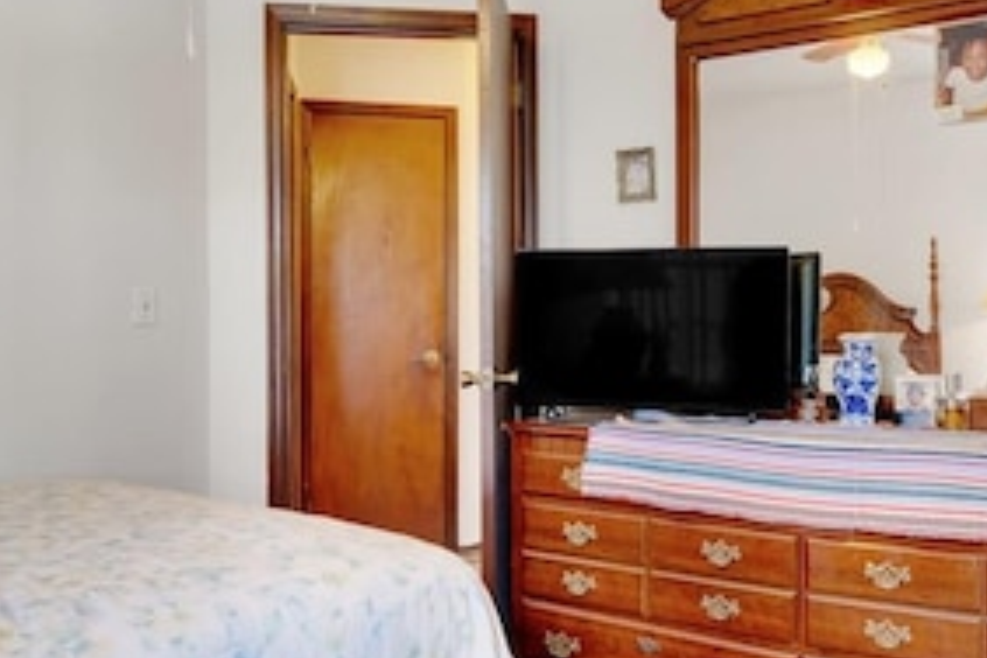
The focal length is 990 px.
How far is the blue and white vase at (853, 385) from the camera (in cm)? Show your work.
Opposite edges: (856, 335), (856, 423)
Actual size ~ 22.7 cm
Size in the image = 423 - 335 = 88 px
Distance from the camera = focal length * actual size / size in the image = 990 * 22.7 / 88 = 255.4 cm
